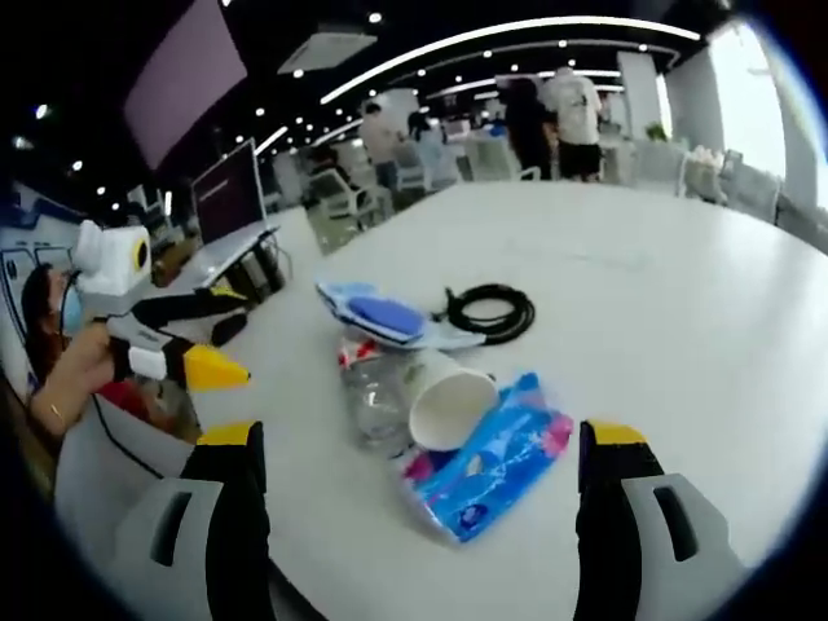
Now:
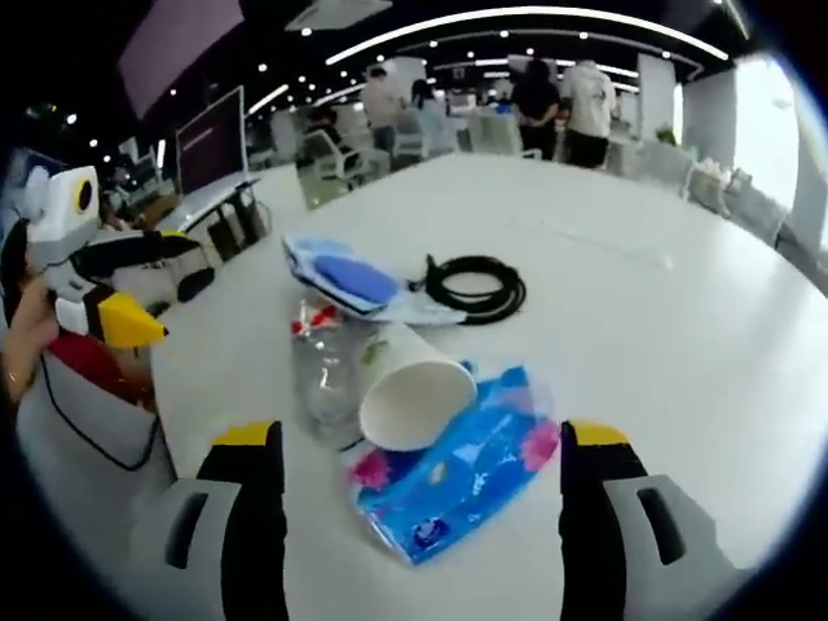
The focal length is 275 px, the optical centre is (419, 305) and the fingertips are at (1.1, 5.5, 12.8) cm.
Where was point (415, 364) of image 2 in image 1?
[448, 378]
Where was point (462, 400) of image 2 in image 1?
[487, 404]
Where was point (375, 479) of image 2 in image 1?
[423, 475]
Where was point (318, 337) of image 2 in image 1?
[364, 366]
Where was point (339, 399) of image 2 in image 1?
[388, 414]
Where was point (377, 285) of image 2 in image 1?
[407, 319]
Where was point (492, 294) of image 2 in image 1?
[506, 316]
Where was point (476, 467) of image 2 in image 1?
[505, 459]
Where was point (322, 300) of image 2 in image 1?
[363, 336]
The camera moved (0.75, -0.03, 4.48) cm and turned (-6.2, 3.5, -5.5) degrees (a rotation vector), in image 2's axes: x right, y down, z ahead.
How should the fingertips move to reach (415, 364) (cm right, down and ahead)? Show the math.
Match in image 1: (448, 378)
Lens distortion: too large to triangulate
Estimated depth ≈ 14.5 cm
Right of the camera = (x - centre x) · depth / focal length = (415 - 419) · 14.5 / 275 = -0.2 cm
Down from the camera = (y - centre y) · depth / focal length = (364 - 305) · 14.5 / 275 = 3.1 cm
Offset = (right, down, depth) - fingertips = (-0.2, 3.1, 14.5) - (1.1, 5.5, 12.8) = (-1.3, -2.4, 1.7) cm
Would closing now pinch that exact spot? no
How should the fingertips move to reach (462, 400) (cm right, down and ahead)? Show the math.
Match in image 1: (487, 404)
Lens distortion: too large to triangulate
Estimated depth ≈ 14.9 cm
Right of the camera ≈ 2.5 cm
Down from the camera ≈ 5.4 cm
Offset = (right, down, depth) - fingertips = (2.5, 5.4, 14.9) - (1.1, 5.5, 12.8) = (1.4, -0.1, 2.1) cm
Would closing now pinch that exact spot? no
